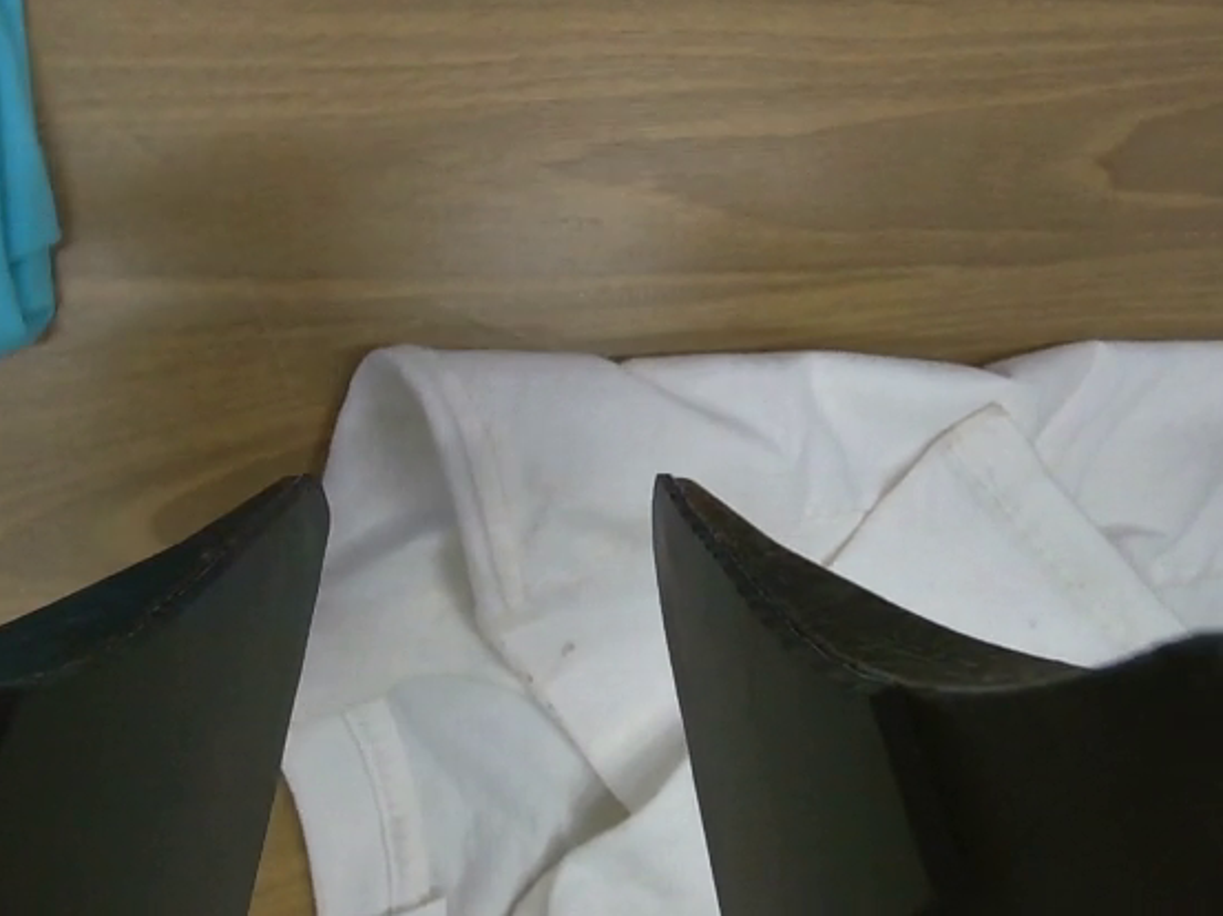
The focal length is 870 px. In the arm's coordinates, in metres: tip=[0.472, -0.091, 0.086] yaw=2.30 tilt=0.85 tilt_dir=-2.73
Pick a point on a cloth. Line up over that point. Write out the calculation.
Cloth: pixel (487, 755)
Where the gripper would land: (428, 454)
Error right in the image ≈ 0.019 m
Error up in the image ≈ -0.085 m
Image right, in the arm's axes = (cos(yaw), sin(yaw)) = (cos(2.30), sin(2.30)) = (-0.666, 0.746)
Image up, in the arm's axes = (-sin(yaw), cos(yaw)) = (-0.746, -0.666)
Move = error right × image right + error up × image up = 0.019 × (-0.666, 0.746) + (-0.085) × (-0.746, -0.666) = (0.051, 0.071) m
Goal = tip + move = (0.472, -0.091) + (0.051, 0.071) = (0.523, -0.020) m
Distance to move = √(0.051² + 0.071²) = 0.087 m
Lined up already (within 0.02 m)? 0.087 ≥ 0.02, so no
